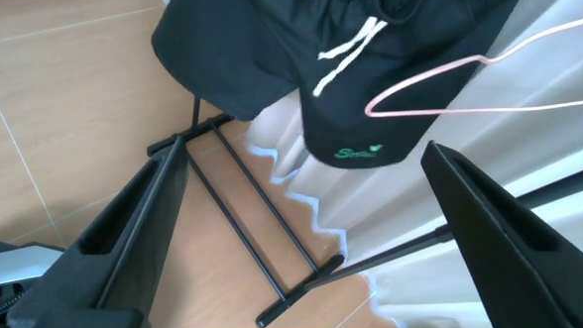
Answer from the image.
Taking depth into account, the surface at <133, 64> and the surface at <282, 250> are 1.0 m apart.
Taking depth into account, the surface at <285, 12> and the surface at <139, 159> are 1.0 m apart.
Taking depth into account, the surface at <135, 141> and the surface at <132, 38> are 0.5 m apart.
Measured from the camera, the surface at <132, 38> sits behind the surface at <285, 12> by 1.0 m.
Between the surface at <133, 64> and the surface at <139, 159>, the one that lies farther from the camera is the surface at <133, 64>.
The depth of the surface at <135, 141> is 1.2 m.
